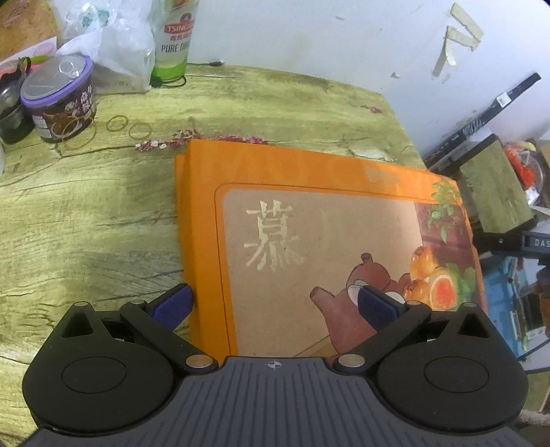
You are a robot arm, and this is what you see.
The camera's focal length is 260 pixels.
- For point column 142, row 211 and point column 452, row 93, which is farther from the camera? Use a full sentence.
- Of point column 142, row 211 and point column 452, row 93, the one with the larger depth is point column 452, row 93.
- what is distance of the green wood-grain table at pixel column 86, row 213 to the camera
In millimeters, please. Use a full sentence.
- The depth of the green wood-grain table at pixel column 86, row 213 is 219 mm.
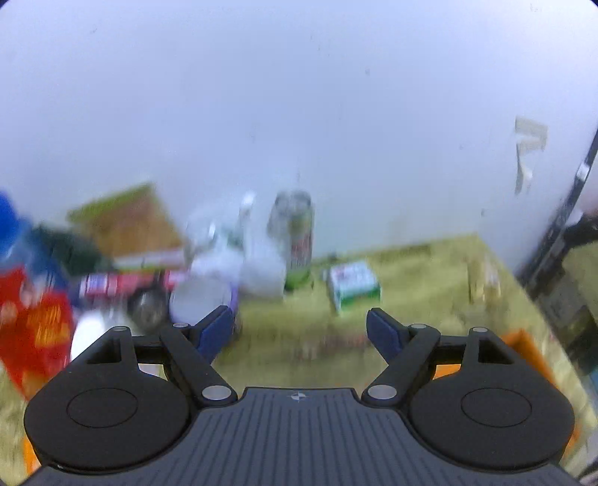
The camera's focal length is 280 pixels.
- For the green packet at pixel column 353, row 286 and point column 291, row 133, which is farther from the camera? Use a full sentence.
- Of the green packet at pixel column 353, row 286 and point column 291, row 133, the one with the larger depth is the green packet at pixel column 353, row 286.
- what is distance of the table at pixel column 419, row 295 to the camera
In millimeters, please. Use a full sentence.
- The depth of the table at pixel column 419, row 295 is 484 mm.
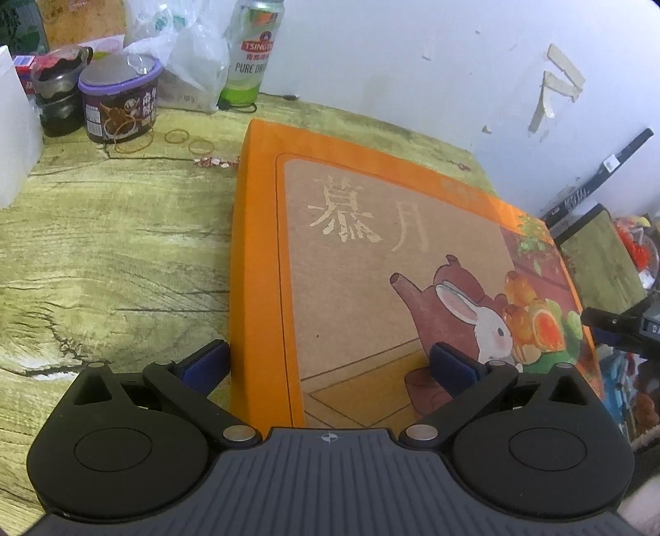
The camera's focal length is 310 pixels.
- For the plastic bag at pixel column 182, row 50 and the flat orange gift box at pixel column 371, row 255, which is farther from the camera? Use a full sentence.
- Of the plastic bag at pixel column 182, row 50 and the flat orange gift box at pixel column 371, row 255, the one with the larger depth is the plastic bag.
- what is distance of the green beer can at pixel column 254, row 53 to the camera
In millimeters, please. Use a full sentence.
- The depth of the green beer can at pixel column 254, row 53 is 310 mm.
